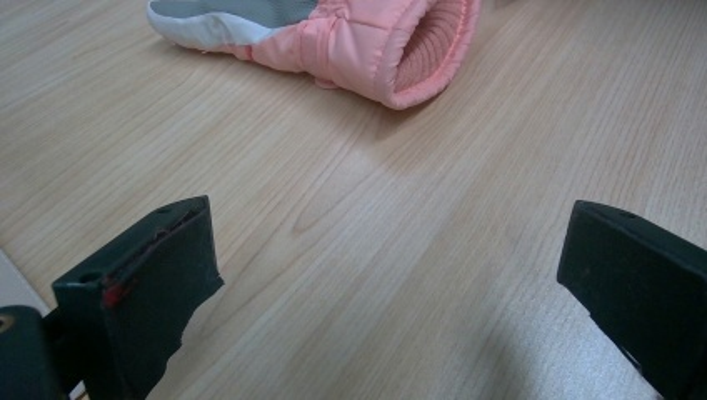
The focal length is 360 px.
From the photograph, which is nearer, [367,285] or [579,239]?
[579,239]

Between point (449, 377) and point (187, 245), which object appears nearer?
point (187, 245)

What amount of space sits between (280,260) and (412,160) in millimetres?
71

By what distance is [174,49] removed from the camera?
239 mm

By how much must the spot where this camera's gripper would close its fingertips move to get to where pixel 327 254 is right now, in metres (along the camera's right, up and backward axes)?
(-0.019, -0.013, -0.024)

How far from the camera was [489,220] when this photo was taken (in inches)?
5.43

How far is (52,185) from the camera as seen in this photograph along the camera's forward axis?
0.580ft

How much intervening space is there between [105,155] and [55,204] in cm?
3.2

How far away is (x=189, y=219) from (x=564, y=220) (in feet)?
0.42

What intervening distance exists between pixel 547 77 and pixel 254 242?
16.2 cm

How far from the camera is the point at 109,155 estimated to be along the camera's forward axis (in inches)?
7.28

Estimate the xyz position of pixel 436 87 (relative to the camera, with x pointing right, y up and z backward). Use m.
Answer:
(0.040, 0.055, -0.177)

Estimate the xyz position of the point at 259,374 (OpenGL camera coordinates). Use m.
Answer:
(-0.030, -0.056, -0.116)

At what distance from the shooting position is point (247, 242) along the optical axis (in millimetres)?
145

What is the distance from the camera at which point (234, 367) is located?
0.12m

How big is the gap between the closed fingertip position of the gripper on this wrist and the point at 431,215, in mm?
36

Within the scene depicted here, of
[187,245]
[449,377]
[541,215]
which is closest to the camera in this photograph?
[187,245]

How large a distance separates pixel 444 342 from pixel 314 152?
9.9cm

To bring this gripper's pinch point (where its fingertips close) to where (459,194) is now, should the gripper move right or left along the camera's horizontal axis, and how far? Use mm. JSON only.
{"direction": "right", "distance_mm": 33}

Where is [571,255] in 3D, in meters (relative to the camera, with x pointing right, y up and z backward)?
(0.054, -0.014, -0.089)

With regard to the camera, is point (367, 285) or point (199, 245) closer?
point (199, 245)

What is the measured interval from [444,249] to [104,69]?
244mm

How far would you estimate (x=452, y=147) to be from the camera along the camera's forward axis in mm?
161

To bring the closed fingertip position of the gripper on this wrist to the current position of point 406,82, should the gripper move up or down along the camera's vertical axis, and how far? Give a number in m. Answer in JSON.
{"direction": "up", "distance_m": 0.062}

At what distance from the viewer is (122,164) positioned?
18.0cm

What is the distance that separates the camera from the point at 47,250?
15.4 cm

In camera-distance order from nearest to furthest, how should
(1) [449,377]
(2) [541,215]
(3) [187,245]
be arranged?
(3) [187,245] < (1) [449,377] < (2) [541,215]
